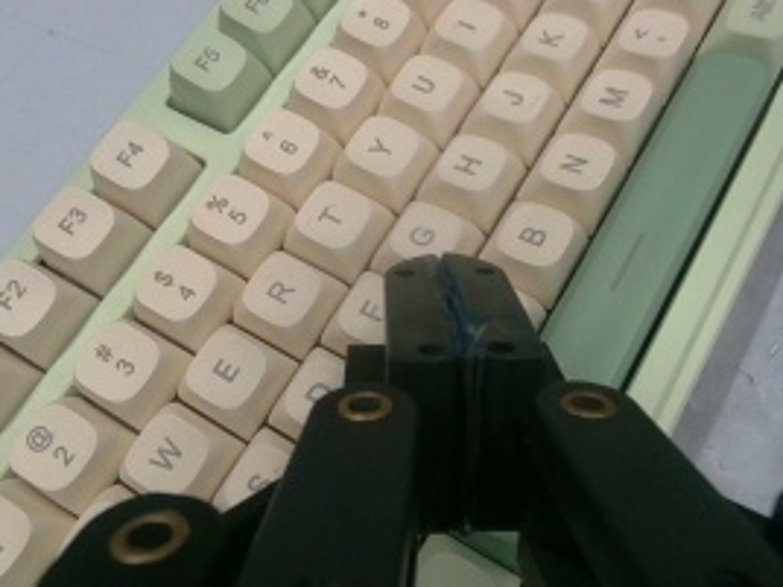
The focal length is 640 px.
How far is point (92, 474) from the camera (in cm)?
11.6
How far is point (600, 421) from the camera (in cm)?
7.5
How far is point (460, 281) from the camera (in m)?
0.101
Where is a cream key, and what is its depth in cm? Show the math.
Location: (284, 293)
Edge pixels: (249, 280), (323, 323)
Span in the image = √((323 - 249)² + (323 - 280)²) = 86 px
True span ≈ 1.7 cm
Distance from the camera = focal length · true span / span in the image = 640 · 1.7 / 86 = 12.7 cm
